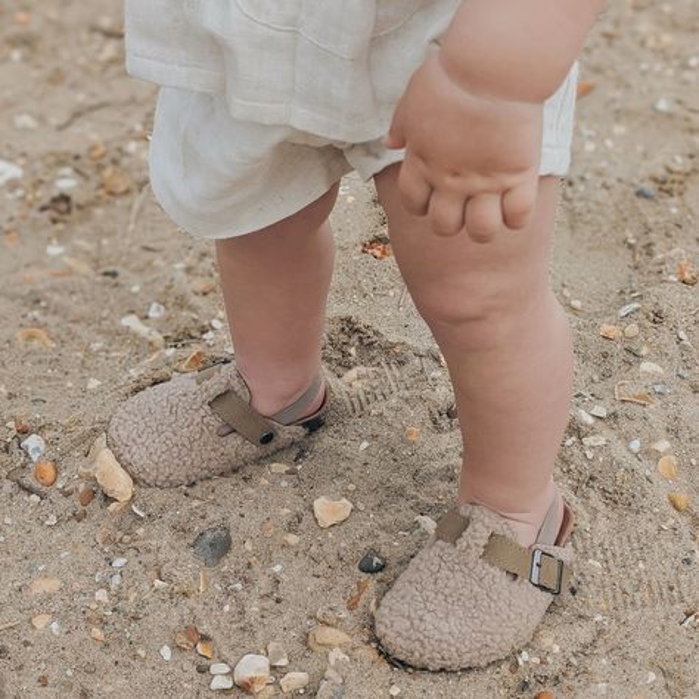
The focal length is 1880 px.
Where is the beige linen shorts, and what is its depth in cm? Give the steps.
Location: (277, 161)
Opposite edges: (151, 173), (569, 134)
Apparent span = √((569 − 151)² + (173 − 134)²) = 420 px
True span ≈ 22.9 cm
Depth = focal length × true span / apparent span = 1880 × 22.9 / 420 = 102.5 cm
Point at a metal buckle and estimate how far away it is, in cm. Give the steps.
Location: (537, 571)
Opposite edges: (534, 549), (556, 593)
Apparent span = √((556 − 534)² + (593 − 549)²) = 49 px
True span ≈ 2.9 cm
Depth = focal length × true span / apparent span = 1880 × 2.9 / 49 = 111.3 cm
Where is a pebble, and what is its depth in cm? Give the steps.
Location: (112, 477)
Opposite edges: (99, 453), (127, 502)
Apparent span = √((127 − 99)² + (502 − 453)²) = 56 px
True span ≈ 3.5 cm
Depth = focal length × true span / apparent span = 1880 × 3.5 / 56 = 117.5 cm
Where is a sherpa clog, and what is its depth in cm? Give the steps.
Location: (199, 428)
Opposite edges: (108, 441), (323, 412)
Apparent span = √((323 − 108)² + (441 − 412)²) = 217 px
True span ≈ 13.8 cm
Depth = focal length × true span / apparent span = 1880 × 13.8 / 217 = 119.6 cm
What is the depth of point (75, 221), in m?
1.555
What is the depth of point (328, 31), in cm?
93.4
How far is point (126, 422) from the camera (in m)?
1.208
